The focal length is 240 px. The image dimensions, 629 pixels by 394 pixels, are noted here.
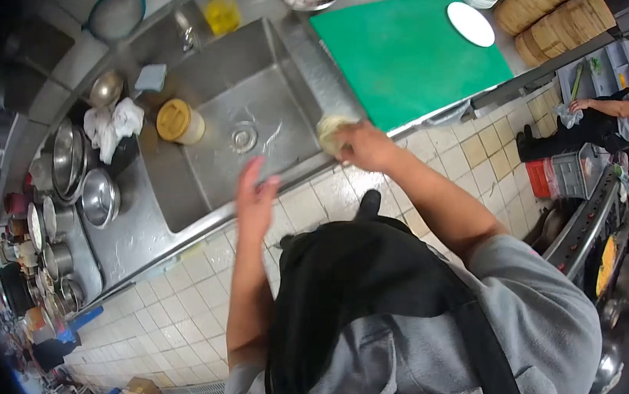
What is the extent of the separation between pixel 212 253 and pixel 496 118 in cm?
225.6

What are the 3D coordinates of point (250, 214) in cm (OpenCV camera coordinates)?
(-11.0, 3.0, 40.3)

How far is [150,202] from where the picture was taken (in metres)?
0.554

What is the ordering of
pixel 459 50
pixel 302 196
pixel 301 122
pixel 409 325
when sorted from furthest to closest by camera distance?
1. pixel 302 196
2. pixel 301 122
3. pixel 459 50
4. pixel 409 325

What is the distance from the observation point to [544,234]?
3.996 ft

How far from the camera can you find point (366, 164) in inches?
16.03

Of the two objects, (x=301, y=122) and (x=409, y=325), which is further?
(x=301, y=122)

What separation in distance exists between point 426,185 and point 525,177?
1805 millimetres

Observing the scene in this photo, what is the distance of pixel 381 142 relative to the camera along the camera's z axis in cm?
39.5

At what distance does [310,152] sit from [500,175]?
1485 mm

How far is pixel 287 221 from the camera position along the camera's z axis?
1.367 metres

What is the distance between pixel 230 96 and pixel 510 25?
1.147 meters

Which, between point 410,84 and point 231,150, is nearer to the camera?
point 410,84

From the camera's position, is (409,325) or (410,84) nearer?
(409,325)

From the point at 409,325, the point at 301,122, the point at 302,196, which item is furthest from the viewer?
the point at 302,196

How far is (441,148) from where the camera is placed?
136.2cm

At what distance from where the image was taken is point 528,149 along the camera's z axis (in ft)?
4.434

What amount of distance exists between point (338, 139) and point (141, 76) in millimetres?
629

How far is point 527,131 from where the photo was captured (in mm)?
1362

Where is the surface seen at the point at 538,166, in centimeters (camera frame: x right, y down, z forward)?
(176.5, -22.6, 124.6)

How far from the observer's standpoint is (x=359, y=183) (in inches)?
53.72

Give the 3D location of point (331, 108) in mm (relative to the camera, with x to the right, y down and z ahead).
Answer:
(40, -213, 551)

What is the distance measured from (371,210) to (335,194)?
0.226 metres
